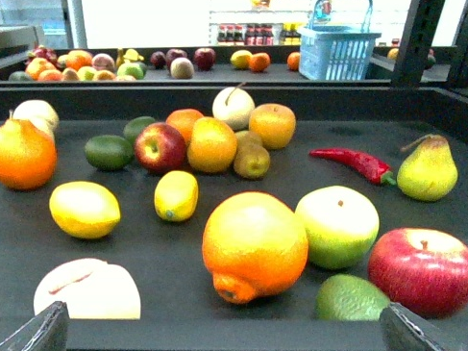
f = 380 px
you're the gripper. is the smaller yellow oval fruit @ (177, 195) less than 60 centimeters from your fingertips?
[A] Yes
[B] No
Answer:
[A]
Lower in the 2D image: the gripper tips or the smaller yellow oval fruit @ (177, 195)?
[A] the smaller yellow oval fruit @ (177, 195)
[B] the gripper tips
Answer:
[B]
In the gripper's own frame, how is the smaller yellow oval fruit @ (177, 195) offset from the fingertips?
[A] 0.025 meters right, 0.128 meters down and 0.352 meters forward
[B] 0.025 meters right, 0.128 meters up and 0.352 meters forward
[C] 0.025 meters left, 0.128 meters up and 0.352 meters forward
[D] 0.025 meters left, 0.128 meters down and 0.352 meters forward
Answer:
[D]
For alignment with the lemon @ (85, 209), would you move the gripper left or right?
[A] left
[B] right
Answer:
[A]
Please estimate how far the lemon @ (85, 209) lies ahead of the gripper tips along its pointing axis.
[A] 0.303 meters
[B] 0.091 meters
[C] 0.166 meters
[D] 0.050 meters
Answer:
[A]
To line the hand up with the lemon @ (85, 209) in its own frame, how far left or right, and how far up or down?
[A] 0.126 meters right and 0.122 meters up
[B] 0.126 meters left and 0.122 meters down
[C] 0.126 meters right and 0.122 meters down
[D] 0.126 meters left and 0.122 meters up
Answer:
[B]
